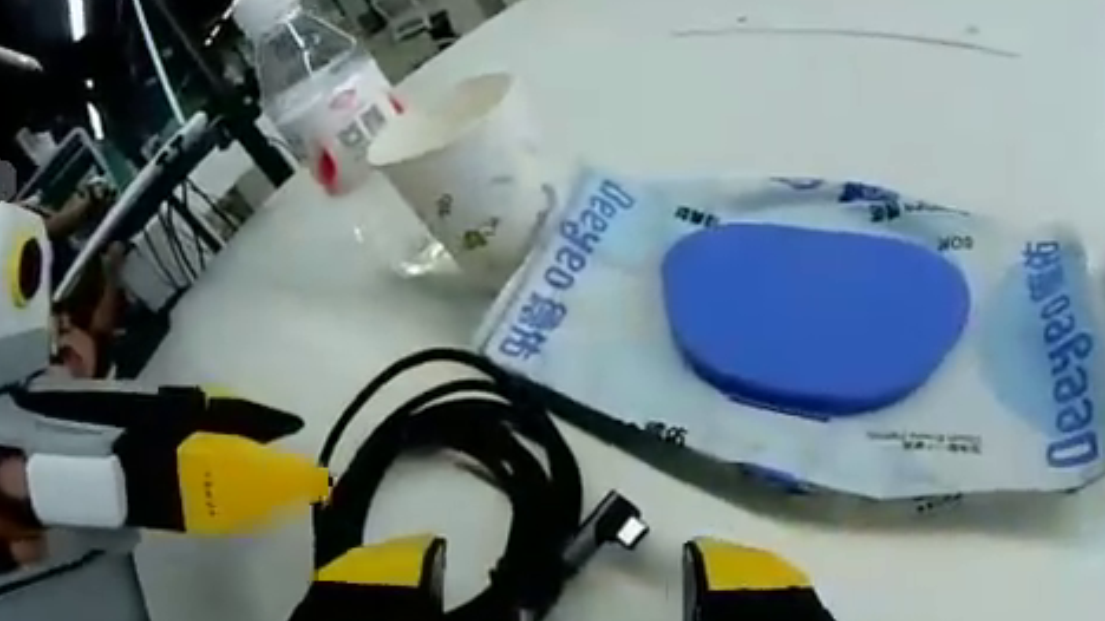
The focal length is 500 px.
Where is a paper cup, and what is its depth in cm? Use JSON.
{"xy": [459, 157], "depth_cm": 16.7}
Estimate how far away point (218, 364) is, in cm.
31.4
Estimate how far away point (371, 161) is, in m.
0.182
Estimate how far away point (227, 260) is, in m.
0.476
